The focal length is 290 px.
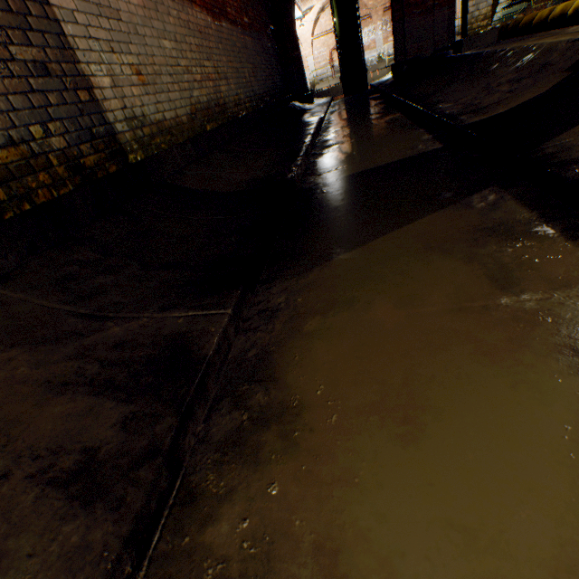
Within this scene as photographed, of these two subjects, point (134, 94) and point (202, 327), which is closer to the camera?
point (202, 327)

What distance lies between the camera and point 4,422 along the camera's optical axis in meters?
1.04

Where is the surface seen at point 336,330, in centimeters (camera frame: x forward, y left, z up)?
(123, -20, -17)

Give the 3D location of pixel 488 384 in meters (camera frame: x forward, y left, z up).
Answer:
(0.87, -0.60, -0.28)

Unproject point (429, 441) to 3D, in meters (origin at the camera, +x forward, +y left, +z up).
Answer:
(0.79, -0.38, -0.41)

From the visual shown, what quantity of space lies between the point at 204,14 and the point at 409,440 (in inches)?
267

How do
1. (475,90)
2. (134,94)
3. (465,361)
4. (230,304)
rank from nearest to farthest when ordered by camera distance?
1. (465,361)
2. (230,304)
3. (134,94)
4. (475,90)

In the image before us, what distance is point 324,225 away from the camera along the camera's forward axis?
2.14 metres

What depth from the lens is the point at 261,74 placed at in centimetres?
783

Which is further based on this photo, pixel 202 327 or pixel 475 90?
pixel 475 90

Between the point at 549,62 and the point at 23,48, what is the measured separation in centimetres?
471

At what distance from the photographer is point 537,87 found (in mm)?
2797

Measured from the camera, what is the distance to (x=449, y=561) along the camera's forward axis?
60 cm

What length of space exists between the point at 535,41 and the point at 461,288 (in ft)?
16.2

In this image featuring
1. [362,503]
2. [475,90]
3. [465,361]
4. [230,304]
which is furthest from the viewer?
[475,90]

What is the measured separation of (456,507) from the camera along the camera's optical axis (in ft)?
2.18

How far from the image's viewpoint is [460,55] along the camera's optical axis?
5750mm

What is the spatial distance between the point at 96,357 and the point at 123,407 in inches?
14.6

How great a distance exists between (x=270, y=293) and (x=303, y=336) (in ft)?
1.39

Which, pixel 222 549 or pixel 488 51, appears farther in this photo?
pixel 488 51

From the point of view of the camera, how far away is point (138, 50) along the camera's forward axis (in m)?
3.20

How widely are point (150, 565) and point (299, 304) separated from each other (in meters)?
1.03

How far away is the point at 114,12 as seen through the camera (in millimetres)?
2918
